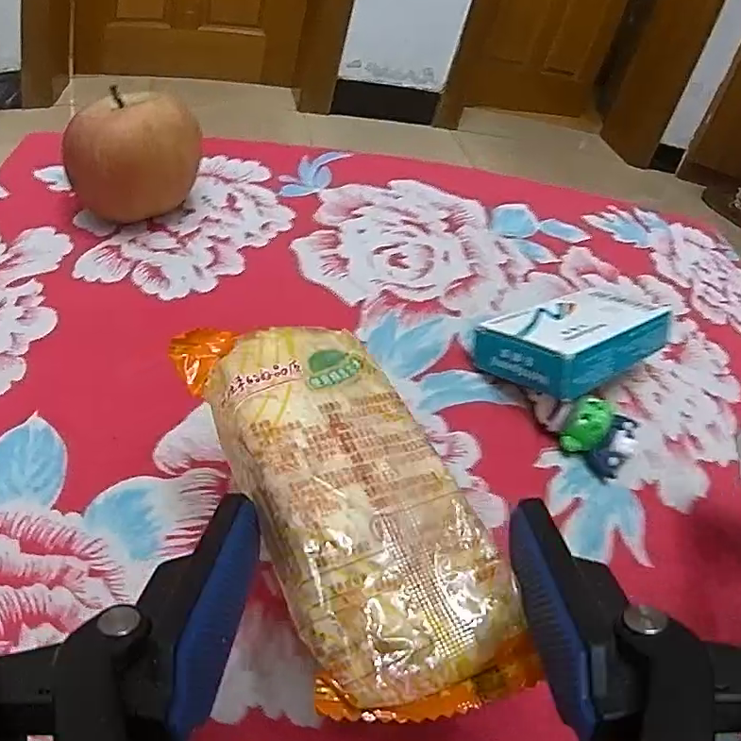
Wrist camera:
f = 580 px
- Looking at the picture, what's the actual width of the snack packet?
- around 3.9 centimeters
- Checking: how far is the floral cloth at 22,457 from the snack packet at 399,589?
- around 14.2 centimeters
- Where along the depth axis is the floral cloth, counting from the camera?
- around 16.6 centimeters
